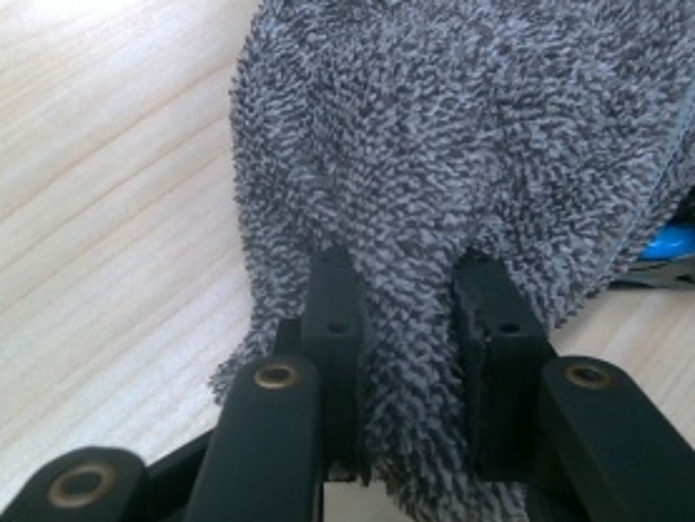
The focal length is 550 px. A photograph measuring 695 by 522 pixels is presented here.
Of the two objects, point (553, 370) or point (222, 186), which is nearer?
point (553, 370)

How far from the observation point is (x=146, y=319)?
0.14 meters

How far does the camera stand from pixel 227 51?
0.17 m

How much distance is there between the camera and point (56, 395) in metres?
0.13

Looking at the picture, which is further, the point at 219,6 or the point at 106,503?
the point at 219,6

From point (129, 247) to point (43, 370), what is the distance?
1.46 inches

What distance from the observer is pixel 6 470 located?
126 mm

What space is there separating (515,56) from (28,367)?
0.14 meters

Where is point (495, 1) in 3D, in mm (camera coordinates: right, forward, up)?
(35, 127, 61)

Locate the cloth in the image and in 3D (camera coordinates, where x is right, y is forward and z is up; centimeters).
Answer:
[493, 116], at (2.9, 11.0, 2.9)

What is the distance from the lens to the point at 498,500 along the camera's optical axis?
0.268ft

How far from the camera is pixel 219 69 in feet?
0.56

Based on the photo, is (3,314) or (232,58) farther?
(232,58)

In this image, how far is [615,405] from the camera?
65mm

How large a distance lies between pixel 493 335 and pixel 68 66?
0.511 ft

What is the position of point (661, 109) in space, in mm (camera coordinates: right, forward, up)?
(61, 106, 30)

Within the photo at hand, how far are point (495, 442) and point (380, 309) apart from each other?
28 millimetres

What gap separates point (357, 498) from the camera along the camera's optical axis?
13.1cm
